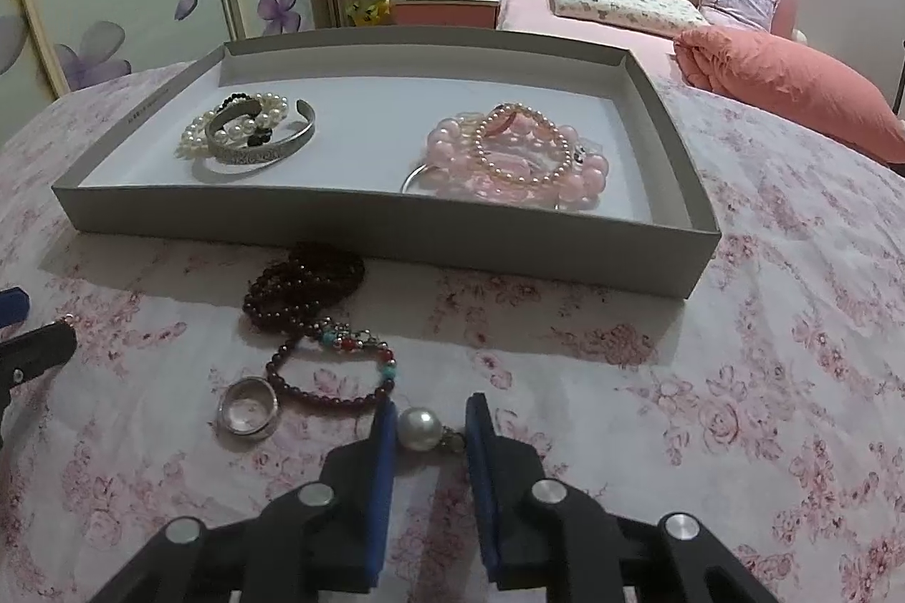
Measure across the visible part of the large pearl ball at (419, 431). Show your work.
Actual span: about 1.3 cm
Endpoints: (419, 407), (419, 451)
Span in the image = 451 - 407 = 44 px
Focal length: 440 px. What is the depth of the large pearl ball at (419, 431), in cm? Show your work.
Depth = focal length * actual span / span in the image = 440 * 1.3 / 44 = 13.0 cm
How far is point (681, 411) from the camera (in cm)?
12.6
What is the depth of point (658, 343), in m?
0.144
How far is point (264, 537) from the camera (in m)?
0.064
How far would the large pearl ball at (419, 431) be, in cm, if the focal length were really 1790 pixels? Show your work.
Depth = focal length * actual span / span in the image = 1790 * 1.3 / 44 = 52.9 cm
